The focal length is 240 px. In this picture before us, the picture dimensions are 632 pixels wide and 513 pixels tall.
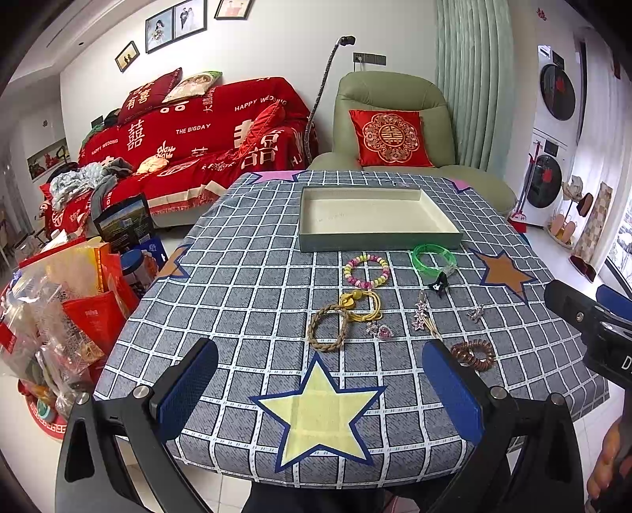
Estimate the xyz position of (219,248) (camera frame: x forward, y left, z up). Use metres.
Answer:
(0.406, 0.176, 0.039)

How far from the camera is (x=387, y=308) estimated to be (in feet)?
0.972

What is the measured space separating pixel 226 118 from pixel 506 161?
180.7 cm

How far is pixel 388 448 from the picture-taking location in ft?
0.550

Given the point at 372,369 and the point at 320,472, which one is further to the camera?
the point at 372,369

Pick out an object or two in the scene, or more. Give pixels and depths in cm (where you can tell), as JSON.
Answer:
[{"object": "red sofa", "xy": [197, 142], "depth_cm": 144.9}, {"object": "empty grey-green tray", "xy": [379, 239], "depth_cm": 37.4}, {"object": "brown coil hair tie", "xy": [473, 354]}, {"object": "black clip", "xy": [438, 282], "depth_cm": 30.6}, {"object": "pastel bead bracelet", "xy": [366, 270]}, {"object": "yellow hair tie", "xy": [361, 305]}]

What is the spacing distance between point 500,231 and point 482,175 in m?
0.708

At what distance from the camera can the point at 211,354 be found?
98 millimetres

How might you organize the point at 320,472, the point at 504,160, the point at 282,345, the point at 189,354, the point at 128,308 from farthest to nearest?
the point at 504,160 → the point at 128,308 → the point at 282,345 → the point at 320,472 → the point at 189,354

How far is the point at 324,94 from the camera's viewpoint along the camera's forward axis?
1.489 meters

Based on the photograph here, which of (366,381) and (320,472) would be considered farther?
(366,381)

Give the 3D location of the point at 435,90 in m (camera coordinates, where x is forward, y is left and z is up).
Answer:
(1.123, -0.759, 1.163)

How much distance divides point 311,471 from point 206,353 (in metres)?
0.155

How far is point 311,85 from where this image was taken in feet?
4.743

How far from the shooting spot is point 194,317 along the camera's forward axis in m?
0.288

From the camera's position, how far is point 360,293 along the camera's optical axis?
12.11 inches

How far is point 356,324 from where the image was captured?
281 mm

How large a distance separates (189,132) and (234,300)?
175.8 centimetres
